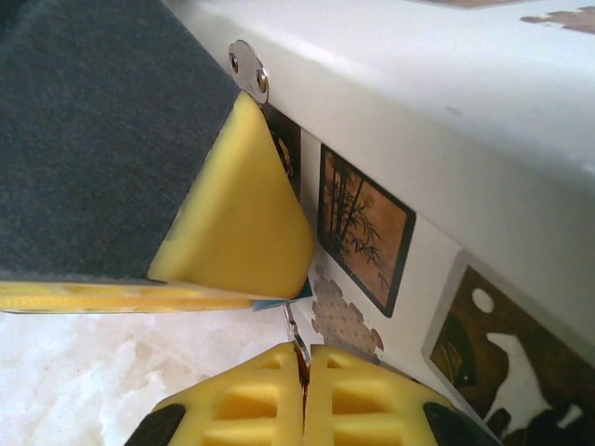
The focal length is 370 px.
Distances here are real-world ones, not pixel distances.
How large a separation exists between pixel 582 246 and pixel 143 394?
0.545 ft

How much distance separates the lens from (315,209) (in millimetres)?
83

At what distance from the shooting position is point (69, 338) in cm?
17.4

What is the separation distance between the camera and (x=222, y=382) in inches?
2.83

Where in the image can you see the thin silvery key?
(295, 333)

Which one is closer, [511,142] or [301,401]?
[511,142]

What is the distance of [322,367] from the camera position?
0.078 m

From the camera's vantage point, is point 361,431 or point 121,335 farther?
point 121,335

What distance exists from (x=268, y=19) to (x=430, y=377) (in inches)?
3.07

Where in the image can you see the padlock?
(279, 301)

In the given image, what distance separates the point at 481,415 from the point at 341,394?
25 mm

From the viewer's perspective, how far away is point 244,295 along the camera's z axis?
6.9 cm

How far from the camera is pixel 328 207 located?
0.078 m

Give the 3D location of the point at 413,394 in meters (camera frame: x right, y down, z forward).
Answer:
(0.021, 0.031, 0.067)

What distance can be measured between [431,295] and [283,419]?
3.2 cm

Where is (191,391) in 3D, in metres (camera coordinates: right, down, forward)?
(-0.020, 0.031, 0.069)

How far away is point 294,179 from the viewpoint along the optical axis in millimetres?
87

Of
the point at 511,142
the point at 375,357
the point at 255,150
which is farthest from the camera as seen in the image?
the point at 375,357

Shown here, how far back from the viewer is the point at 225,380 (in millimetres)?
73
